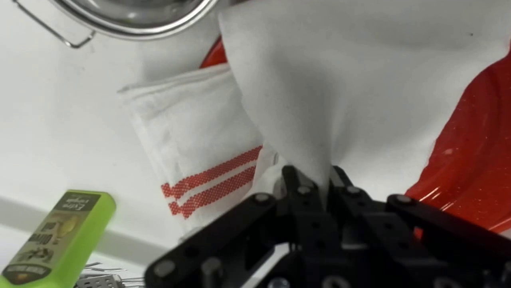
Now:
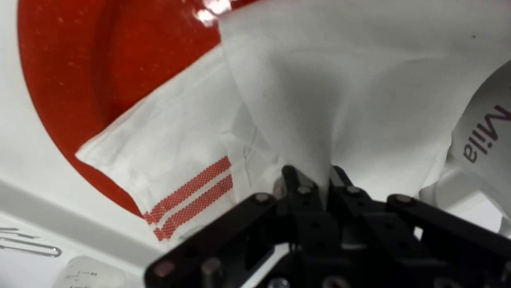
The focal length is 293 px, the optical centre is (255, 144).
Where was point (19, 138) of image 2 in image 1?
[161, 205]
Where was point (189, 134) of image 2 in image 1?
hidden
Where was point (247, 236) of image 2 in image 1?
on the gripper
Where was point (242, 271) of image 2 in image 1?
on the gripper
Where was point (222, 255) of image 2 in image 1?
on the gripper
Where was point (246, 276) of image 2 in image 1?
on the gripper
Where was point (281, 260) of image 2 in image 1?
on the gripper
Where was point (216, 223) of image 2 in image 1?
on the gripper
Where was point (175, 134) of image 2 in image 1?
hidden
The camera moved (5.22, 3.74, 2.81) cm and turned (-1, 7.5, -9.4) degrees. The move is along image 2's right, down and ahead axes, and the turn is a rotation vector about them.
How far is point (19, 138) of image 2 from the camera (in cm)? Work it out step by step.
Match in image 1: (161, 205)
Lens distortion: small
Without the rotation = (161, 205) rotated by (1, -7.5, 9.4) degrees = (108, 183)
Shift in x = 108 - 19 = 89 px
Pixels from centre = 108 - 255 = -147 px
Depth = (focal length · move right - pixels from centre · move ahead) / shift = (293 · 5.22 - (-147) · 2.81) / 89 = (1529.46 - (-413.07)) / 89 = 1942.53 / 89 = 21.8 cm
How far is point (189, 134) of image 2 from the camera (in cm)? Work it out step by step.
Match in image 1: hidden, so can't triangulate
Depth ≈ 19.0 cm
